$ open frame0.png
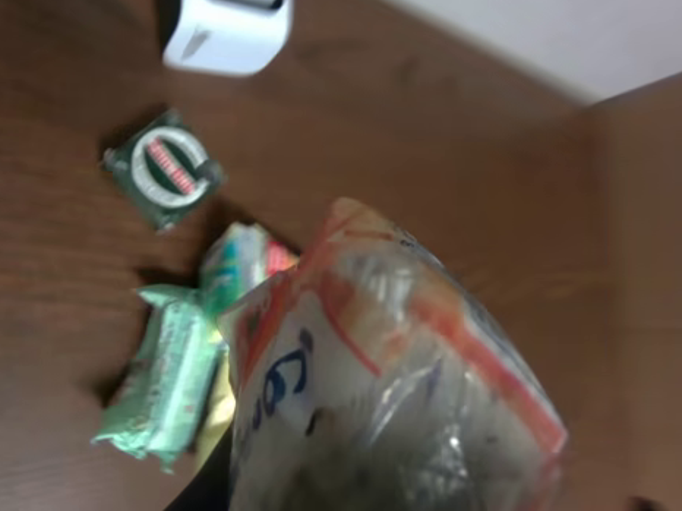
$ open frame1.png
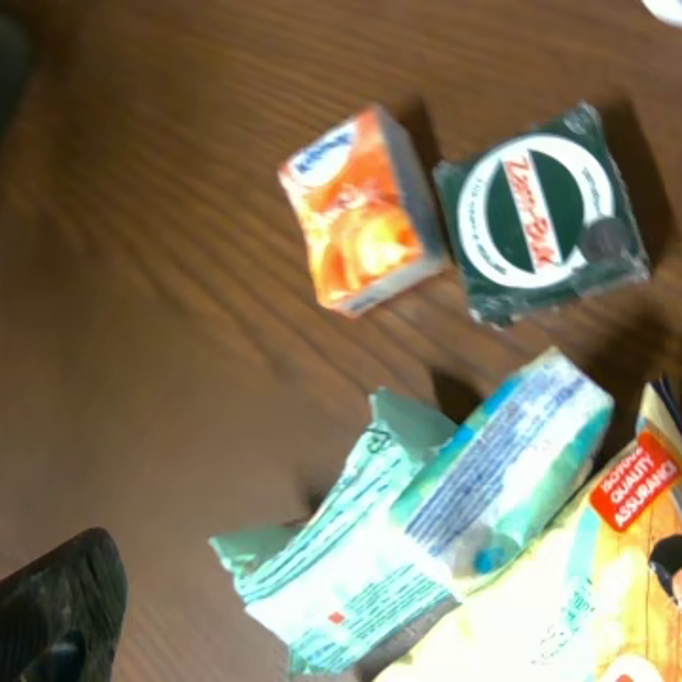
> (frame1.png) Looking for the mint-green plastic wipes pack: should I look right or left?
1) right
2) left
1) right
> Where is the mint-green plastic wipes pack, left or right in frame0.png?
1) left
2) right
1) left
